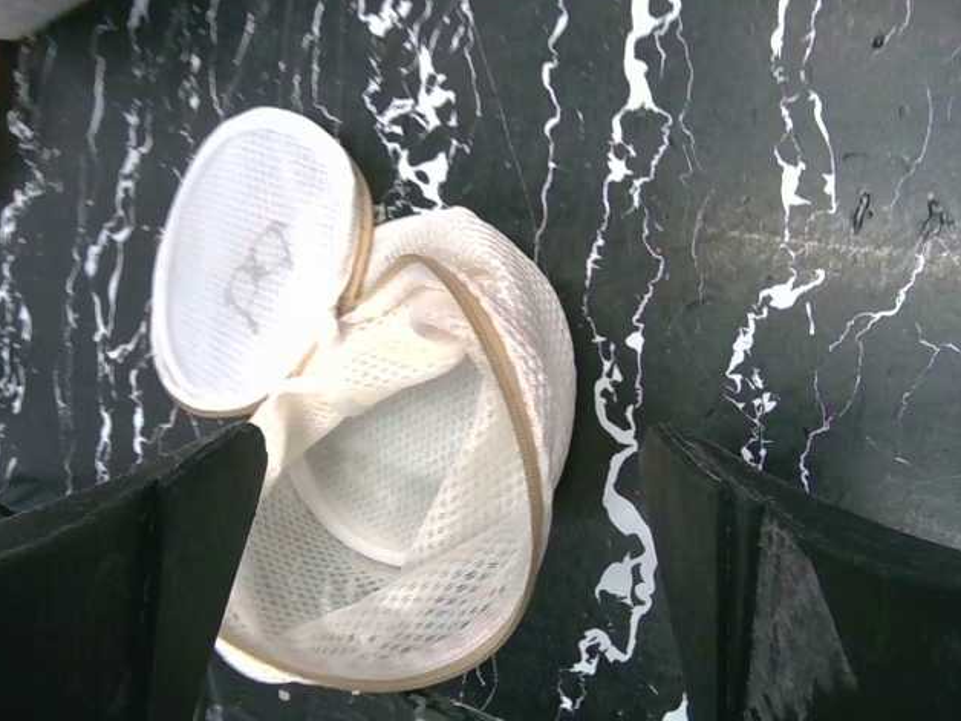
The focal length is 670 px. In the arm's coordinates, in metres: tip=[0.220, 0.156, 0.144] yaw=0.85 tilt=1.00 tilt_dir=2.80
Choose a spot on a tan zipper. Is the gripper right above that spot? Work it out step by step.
Tan zipper: pixel (484, 329)
Going straight down, the gripper lands at: (626, 407)
Gap right in the picture ~ -0.023 m
Gap up in the picture ~ 0.028 m
Picture right, in the arm's axes = (cos(yaw), sin(yaw)) = (cos(0.85), sin(0.85)) = (0.660, 0.751)
Picture up, in the arm's axes = (-sin(yaw), cos(yaw)) = (-0.751, 0.660)
Move = gap right * picture right + gap up * picture up = -0.023 * (0.660, 0.751) + 0.028 * (-0.751, 0.660) = (-0.036, 0.001) m
New position = tip + move = (0.220, 0.156) + (-0.036, 0.001) = (0.184, 0.157) m
Distance to move = sqrt((-0.036)**2 + 0.001**2) = 0.036 m
Lined up (within 0.02 m)? 0.036 >= 0.02, so no
